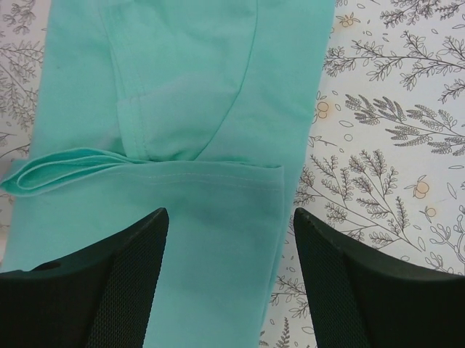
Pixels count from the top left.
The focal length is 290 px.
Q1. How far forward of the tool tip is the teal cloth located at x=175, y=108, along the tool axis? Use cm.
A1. 11.4

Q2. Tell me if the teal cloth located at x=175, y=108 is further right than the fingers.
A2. No

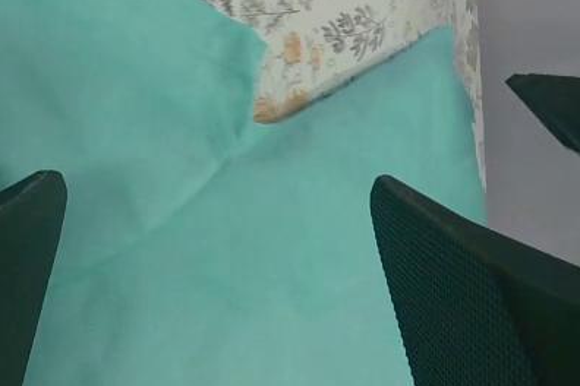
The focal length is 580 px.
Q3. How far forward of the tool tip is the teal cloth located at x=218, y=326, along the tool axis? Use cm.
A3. 0.6

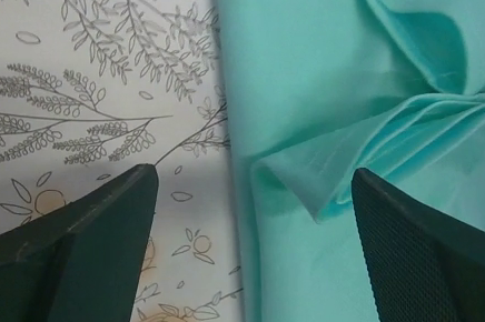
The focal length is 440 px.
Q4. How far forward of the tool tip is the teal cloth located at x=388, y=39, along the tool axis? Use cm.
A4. 9.1

